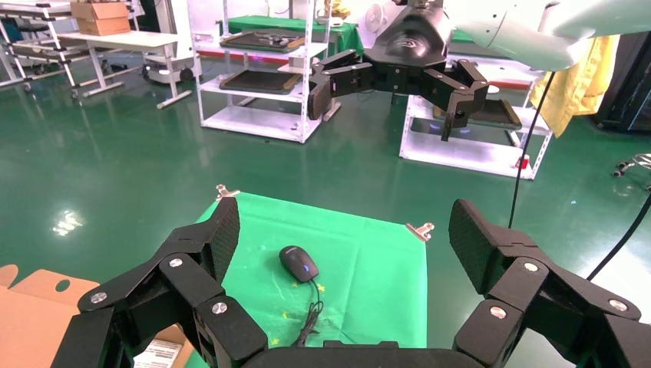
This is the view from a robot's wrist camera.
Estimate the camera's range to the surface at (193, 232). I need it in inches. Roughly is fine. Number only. 5
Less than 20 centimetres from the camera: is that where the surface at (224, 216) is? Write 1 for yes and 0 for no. 1
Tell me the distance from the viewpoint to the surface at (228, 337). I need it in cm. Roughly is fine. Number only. 8
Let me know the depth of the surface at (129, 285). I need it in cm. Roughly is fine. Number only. 10
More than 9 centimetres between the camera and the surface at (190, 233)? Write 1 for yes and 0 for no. 1
